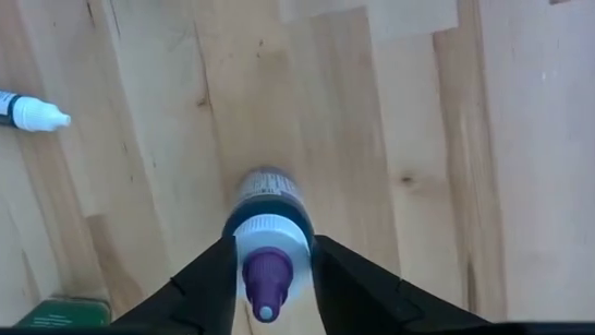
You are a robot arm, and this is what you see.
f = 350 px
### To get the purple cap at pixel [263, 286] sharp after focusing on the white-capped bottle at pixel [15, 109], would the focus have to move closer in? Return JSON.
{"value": "yes"}

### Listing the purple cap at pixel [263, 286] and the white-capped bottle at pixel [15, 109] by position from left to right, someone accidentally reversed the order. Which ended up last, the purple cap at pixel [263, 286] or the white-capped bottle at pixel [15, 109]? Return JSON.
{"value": "the white-capped bottle"}

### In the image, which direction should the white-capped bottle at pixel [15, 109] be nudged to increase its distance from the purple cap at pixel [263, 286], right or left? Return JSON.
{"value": "left"}

